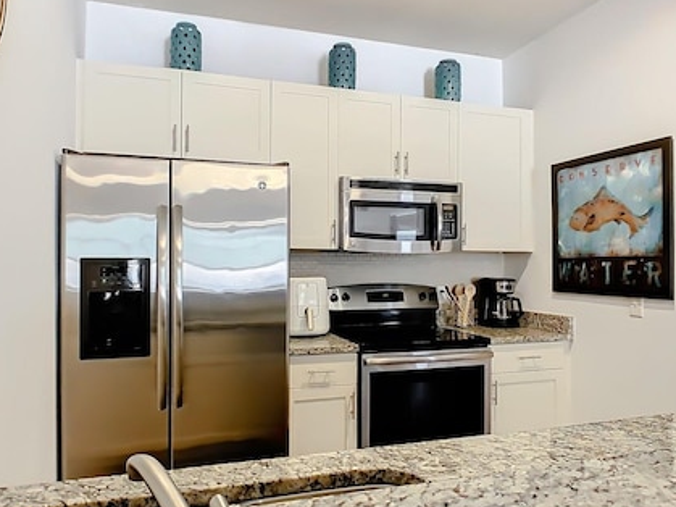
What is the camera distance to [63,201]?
197 cm

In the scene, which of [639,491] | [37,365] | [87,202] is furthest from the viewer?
[87,202]

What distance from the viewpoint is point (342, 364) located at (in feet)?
8.29

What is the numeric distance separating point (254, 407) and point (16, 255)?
1129 mm

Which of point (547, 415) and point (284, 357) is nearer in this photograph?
point (284, 357)

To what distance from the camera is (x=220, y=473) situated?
839mm

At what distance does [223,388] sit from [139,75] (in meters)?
1.57

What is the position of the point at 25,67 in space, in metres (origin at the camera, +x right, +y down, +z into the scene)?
(-0.91, -0.54, 1.53)

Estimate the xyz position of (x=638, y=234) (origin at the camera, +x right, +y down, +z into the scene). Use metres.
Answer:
(1.42, -0.09, 2.55)

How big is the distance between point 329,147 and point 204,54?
90 cm

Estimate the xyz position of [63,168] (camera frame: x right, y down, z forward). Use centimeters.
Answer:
(-103, -32, 198)

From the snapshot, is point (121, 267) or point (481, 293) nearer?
point (121, 267)

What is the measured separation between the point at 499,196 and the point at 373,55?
1.17 m

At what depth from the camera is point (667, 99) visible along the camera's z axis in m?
2.44

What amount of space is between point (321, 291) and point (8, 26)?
5.77ft

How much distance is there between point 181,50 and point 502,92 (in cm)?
211

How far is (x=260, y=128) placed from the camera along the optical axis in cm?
277

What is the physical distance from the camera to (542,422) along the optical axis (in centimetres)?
290

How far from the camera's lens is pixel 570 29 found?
3020 mm

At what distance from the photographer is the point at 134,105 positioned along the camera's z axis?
2.58 m

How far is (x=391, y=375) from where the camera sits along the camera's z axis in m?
2.55

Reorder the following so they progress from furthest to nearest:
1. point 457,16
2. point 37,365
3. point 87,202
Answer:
point 457,16, point 87,202, point 37,365

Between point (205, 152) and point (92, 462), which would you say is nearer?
point (92, 462)
